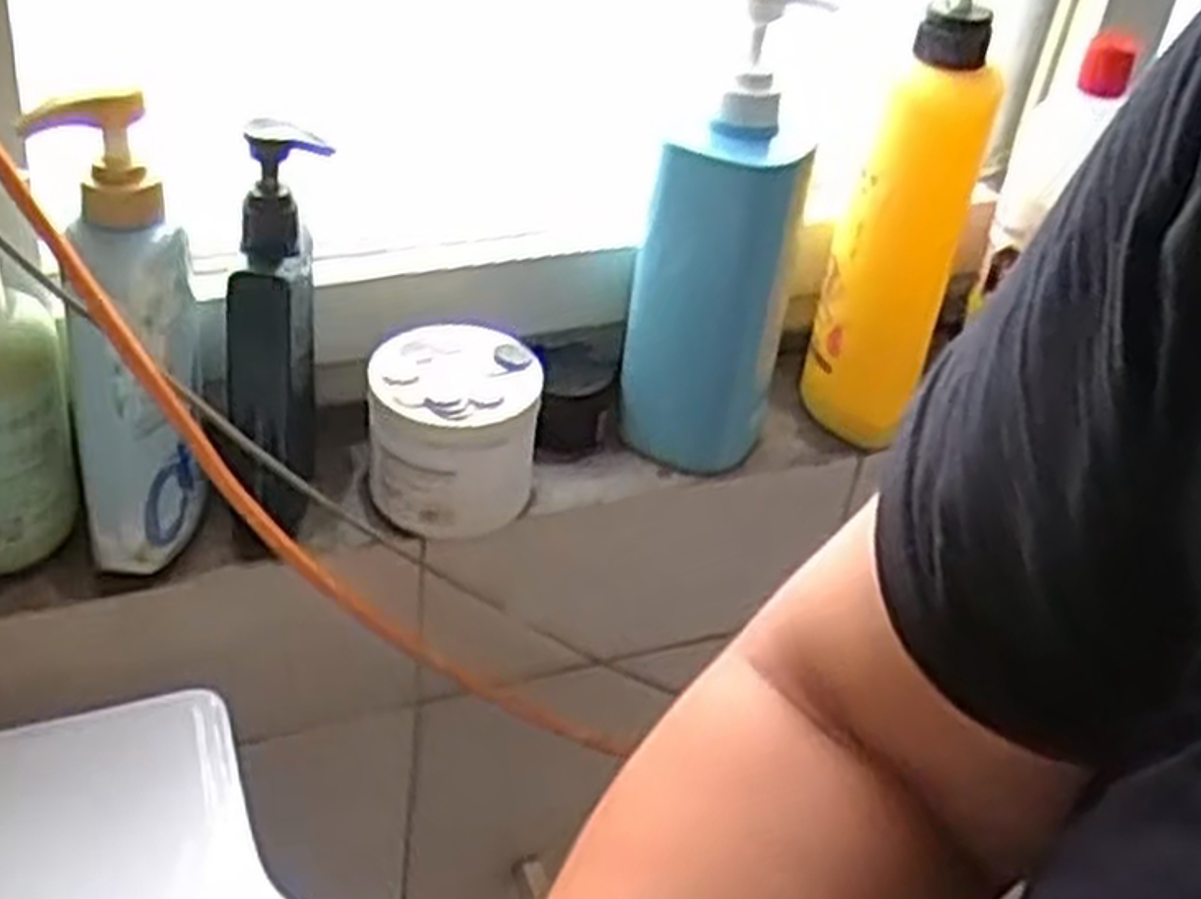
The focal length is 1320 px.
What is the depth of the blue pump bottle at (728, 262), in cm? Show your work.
Edges: (766, 0), (676, 471)
Physical span ≈ 24.2 cm
Span in pixels = √((766 - 676)² + (471 - 0)²) = 480 px
Distance from the camera = focal length · physical span / span in pixels = 1320 · 24.2 / 480 = 66.5 cm
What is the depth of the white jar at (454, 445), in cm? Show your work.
Edges: (451, 323), (451, 540)
Physical span ≈ 10.7 cm
Span in pixels = 540 - 323 = 217 px
Distance from the camera = focal length · physical span / span in pixels = 1320 · 10.7 / 217 = 65.1 cm
